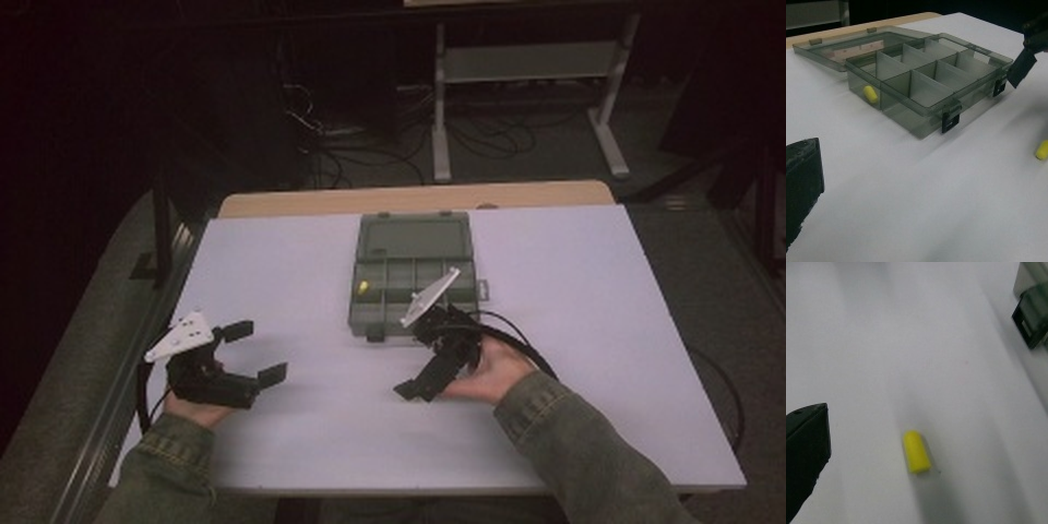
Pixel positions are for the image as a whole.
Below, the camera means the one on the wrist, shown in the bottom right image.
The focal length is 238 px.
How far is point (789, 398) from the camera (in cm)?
17.4
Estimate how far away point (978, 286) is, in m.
0.181
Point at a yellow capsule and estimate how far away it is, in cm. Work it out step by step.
Location: (917, 452)
Edge pixels: (910, 430), (921, 472)
Apparent size = √((921 - 910)² + (472 - 430)²) = 43 px
Physical size ≈ 2.5 cm
Depth = focal length · physical size / apparent size = 238 · 2.5 / 43 = 13.8 cm
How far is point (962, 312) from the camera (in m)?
0.175
